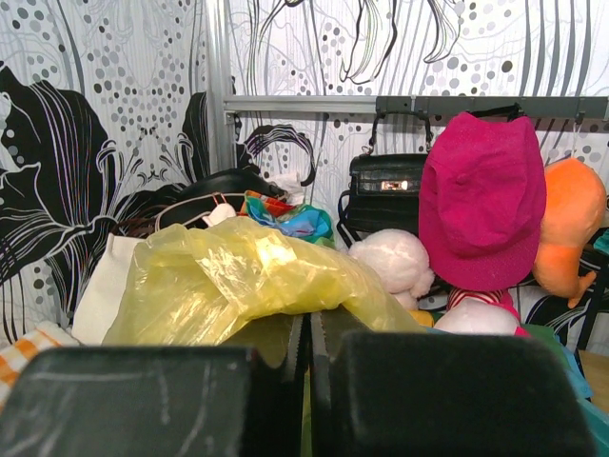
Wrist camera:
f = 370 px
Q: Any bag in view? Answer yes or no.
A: Yes.
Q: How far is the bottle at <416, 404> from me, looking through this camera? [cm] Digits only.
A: Not in view.
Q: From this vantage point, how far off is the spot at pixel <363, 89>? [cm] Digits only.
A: 67.8
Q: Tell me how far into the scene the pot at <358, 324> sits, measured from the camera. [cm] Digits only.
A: No pot visible.
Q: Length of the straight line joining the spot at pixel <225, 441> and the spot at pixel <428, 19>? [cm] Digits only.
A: 70.1
